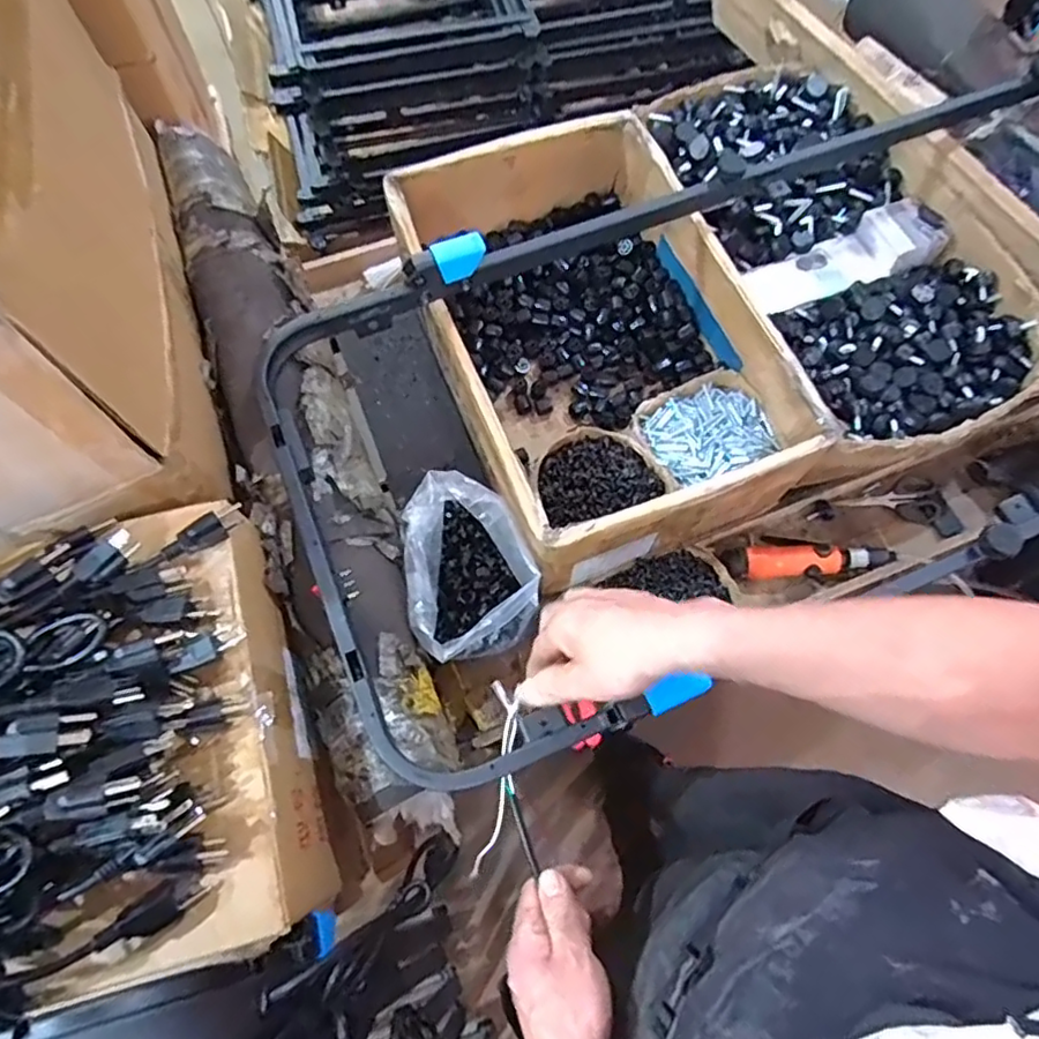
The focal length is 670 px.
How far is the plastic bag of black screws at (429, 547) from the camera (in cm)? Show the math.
Edge pixels: (453, 470), (453, 661)
Real span parallel to the image plane ≈ 20.0 cm
Apparent span = 661 - 470 = 191 px
Distance from the camera = focal length × real span / apparent span = 670 × 20.0 / 191 = 70.2 cm
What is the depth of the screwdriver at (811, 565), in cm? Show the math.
Edge pixels: (745, 563), (893, 560)
Real span parallel to the image plane ≈ 18.6 cm
Apparent span = √((893 - 745)² + (563 - 560)²) = 148 px
Distance from the camera = focal length × real span / apparent span = 670 × 18.6 / 148 = 84.2 cm
